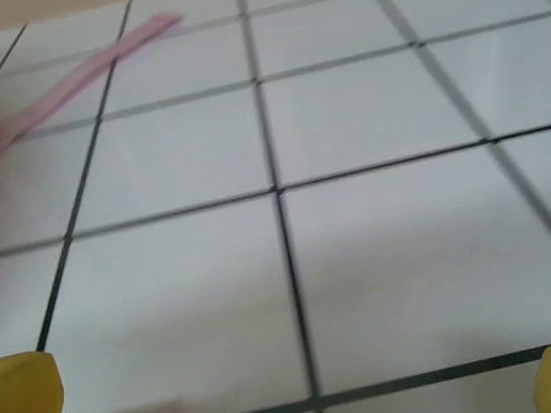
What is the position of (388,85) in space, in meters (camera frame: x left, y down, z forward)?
(-0.062, -0.067, 0.266)

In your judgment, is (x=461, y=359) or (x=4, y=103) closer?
(x=461, y=359)

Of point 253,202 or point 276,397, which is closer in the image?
point 276,397

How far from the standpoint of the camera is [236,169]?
0.788ft

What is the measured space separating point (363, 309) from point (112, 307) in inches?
3.87

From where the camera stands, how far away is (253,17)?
0.36 metres

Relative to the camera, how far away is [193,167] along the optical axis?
248mm

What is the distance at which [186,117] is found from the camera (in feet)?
0.93

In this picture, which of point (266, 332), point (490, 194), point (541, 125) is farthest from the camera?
point (541, 125)

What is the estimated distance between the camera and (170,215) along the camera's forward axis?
226 mm

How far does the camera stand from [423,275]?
176 millimetres

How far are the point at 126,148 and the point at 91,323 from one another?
0.373ft

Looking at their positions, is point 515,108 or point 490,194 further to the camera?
point 515,108

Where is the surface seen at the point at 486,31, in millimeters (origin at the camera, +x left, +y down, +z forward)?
(-127, -106, 287)

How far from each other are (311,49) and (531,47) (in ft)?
0.42

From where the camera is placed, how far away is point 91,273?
0.21 meters

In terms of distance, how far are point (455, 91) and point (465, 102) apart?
0.038 feet

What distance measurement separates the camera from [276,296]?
7.18 inches

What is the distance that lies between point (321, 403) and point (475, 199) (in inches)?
4.06

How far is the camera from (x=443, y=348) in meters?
0.15

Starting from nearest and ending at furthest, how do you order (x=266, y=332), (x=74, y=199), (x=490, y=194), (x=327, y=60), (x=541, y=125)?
(x=266, y=332) → (x=490, y=194) → (x=541, y=125) → (x=74, y=199) → (x=327, y=60)

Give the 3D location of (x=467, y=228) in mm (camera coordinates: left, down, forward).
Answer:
(-75, 8, 187)

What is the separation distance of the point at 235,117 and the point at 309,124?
0.04m
